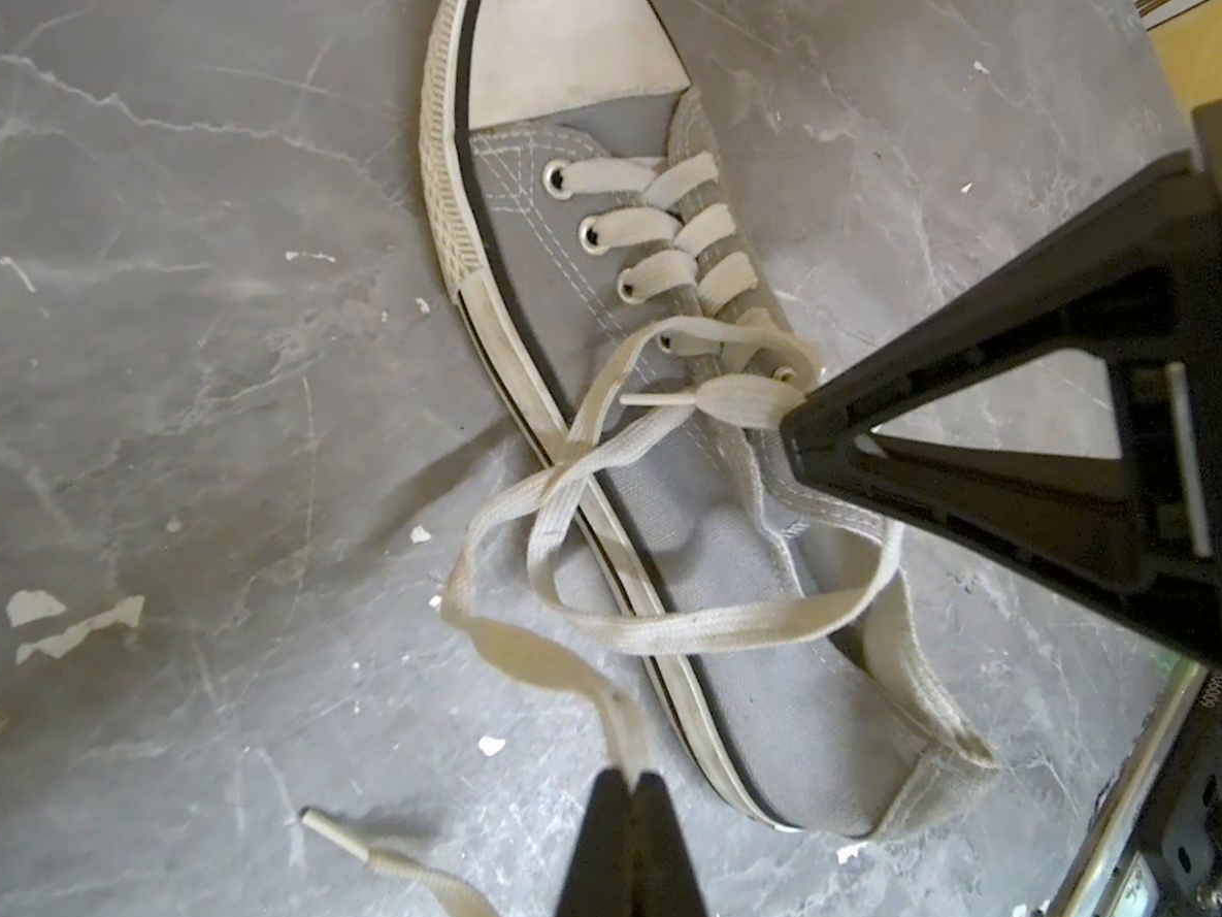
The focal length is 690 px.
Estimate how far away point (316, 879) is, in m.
0.163
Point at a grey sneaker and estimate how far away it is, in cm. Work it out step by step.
Position in the image: (602, 271)
Endpoints: (429, 49), (791, 827)
Span in the image = √((791 − 429)² + (827 − 49)²) = 858 px
Actual span ≈ 21.9 cm
Distance from the camera = focal length × actual span ÷ span in the image = 690 × 21.9 ÷ 858 = 17.6 cm
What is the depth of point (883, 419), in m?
0.132
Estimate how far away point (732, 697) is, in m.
0.187
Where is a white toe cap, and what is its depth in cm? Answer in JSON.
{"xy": [574, 43], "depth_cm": 18.3}
